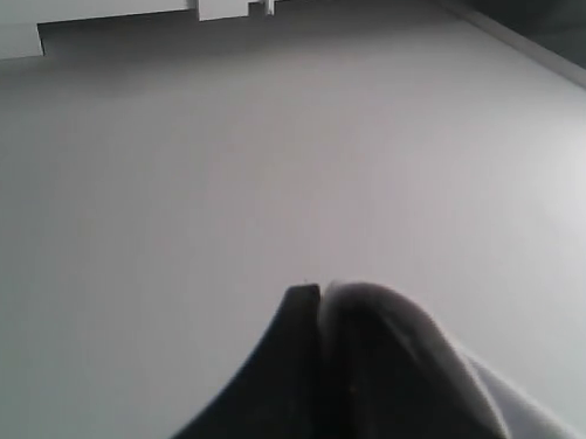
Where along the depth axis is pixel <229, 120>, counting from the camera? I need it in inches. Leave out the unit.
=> 48.7
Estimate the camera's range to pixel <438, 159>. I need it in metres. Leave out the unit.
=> 1.160
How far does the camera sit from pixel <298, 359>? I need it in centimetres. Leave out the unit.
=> 8.8
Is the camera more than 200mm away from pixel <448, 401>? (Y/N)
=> N.
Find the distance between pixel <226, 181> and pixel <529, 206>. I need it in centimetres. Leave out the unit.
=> 56.3
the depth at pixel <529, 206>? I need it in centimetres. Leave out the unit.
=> 105.4
